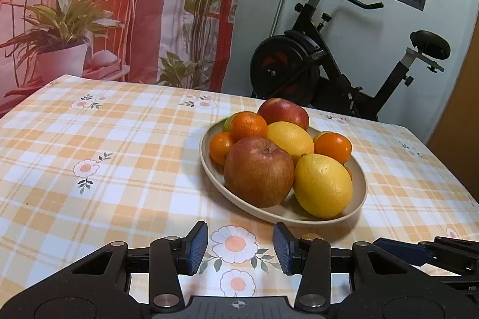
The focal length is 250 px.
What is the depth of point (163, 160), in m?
0.270
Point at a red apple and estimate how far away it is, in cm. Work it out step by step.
Pixel: (258, 169)
Edge pixels: (229, 153), (290, 189)
Size in pixels = sqrt((290 - 229)^2 + (189 - 153)^2) = 71 px
Real size: about 6.3 cm
Depth = focal length * real size / size in pixels = 250 * 6.3 / 71 = 22.2 cm
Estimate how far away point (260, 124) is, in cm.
25.1
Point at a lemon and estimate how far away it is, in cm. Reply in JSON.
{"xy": [322, 182], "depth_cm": 21.0}
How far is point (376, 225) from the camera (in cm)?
24.6
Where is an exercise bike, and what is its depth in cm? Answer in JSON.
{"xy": [285, 64], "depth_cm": 129.0}
